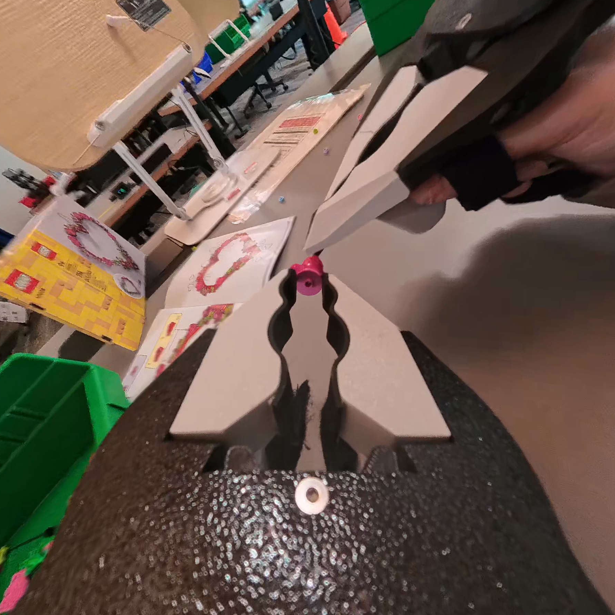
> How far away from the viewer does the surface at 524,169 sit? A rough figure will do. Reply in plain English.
The estimated depth of the surface at 524,169 from the camera is 5 inches.
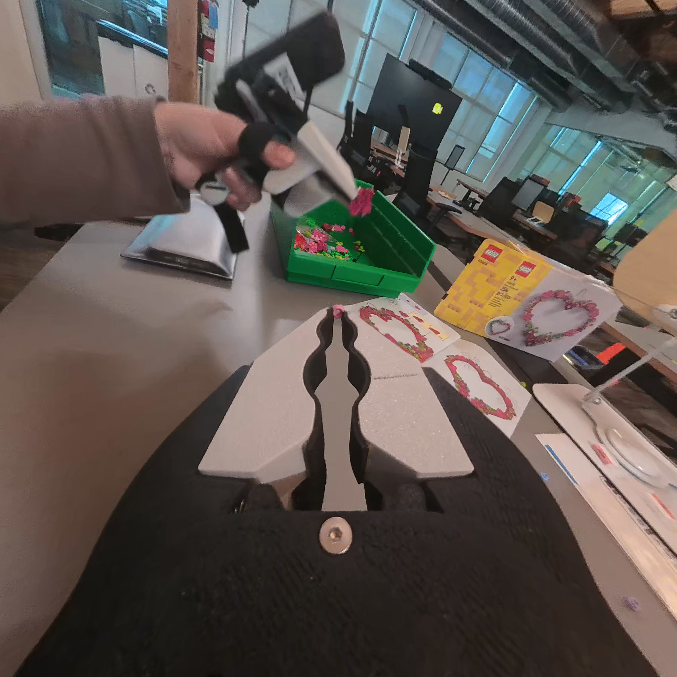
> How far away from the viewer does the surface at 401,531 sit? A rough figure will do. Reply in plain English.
The estimated depth of the surface at 401,531 from the camera is 2 inches.
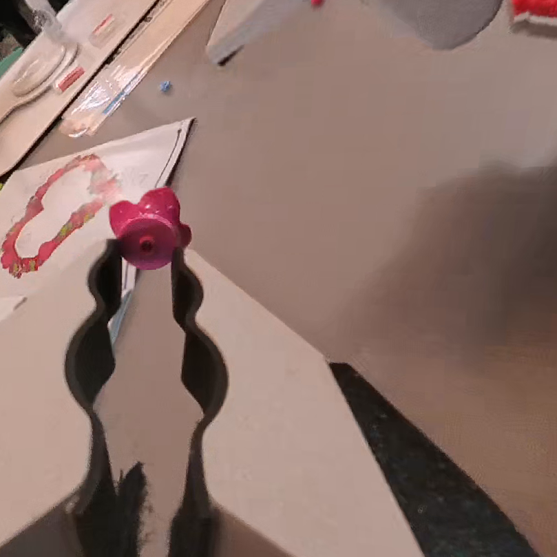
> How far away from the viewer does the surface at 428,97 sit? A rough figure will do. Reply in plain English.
The estimated depth of the surface at 428,97 from the camera is 11 inches.
